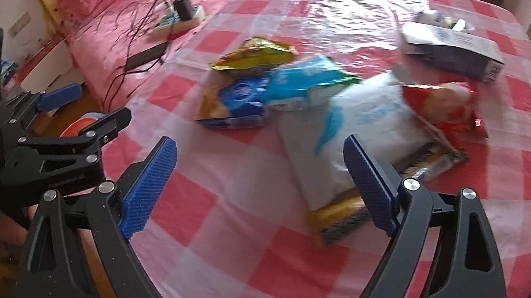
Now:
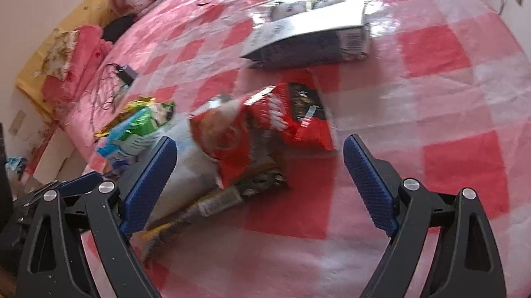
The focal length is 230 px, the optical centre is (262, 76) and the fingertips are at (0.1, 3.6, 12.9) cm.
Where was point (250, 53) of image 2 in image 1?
[424, 44]
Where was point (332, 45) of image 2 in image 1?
[481, 67]
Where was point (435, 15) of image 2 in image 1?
[523, 73]
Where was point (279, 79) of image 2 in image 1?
[438, 74]
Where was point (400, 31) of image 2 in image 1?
[507, 75]
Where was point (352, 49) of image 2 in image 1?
[491, 75]
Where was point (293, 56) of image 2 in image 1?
[455, 62]
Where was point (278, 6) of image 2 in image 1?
[426, 13]
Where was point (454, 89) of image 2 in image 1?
out of view
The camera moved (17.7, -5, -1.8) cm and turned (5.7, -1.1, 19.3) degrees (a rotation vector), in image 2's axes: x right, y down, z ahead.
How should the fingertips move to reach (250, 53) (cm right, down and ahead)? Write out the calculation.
Same point in image 1: (424, 44)
Lens distortion: too large to triangulate
Depth ≈ 23.0 cm
Right of the camera = (x - centre x) × depth / focal length = (250 - 262) × 23.0 / 230 = -1.2 cm
Down from the camera = (y - centre y) × depth / focal length = (53 - 76) × 23.0 / 230 = -2.3 cm
From the fingertips = (right, down, depth) - fingertips = (-1.2, -2.3, 23.0) - (0.1, 3.6, 12.9) = (-1.3, -5.9, 10.1) cm
Between the fingers? no
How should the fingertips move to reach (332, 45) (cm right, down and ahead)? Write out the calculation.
Same point in image 1: (481, 67)
Lens distortion: too large to triangulate
Depth ≈ 18.5 cm
Right of the camera ≈ 5.8 cm
Down from the camera ≈ -2.6 cm
From the fingertips = (right, down, depth) - fingertips = (5.8, -2.6, 18.5) - (0.1, 3.6, 12.9) = (5.7, -6.2, 5.6) cm
Between the fingers? no
